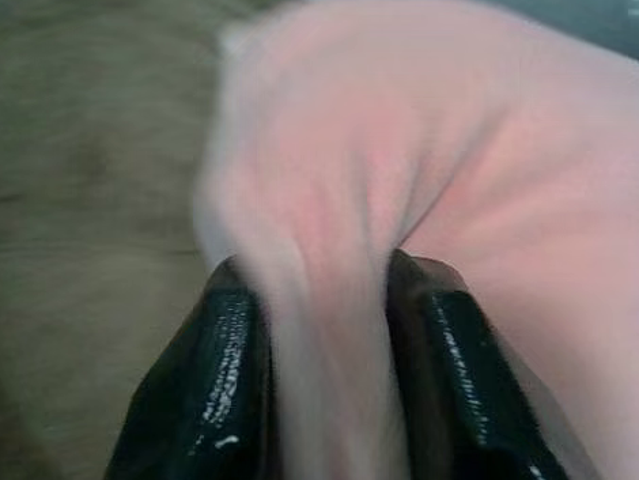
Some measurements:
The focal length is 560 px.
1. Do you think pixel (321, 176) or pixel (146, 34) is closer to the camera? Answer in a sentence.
Pixel (321, 176) is in front.
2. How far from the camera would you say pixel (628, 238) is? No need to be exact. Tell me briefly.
Roughly 0.11 m from the viewpoint.
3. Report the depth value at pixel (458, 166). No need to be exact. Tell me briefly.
About 0.11 m from the camera.
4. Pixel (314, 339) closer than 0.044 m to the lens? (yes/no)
No
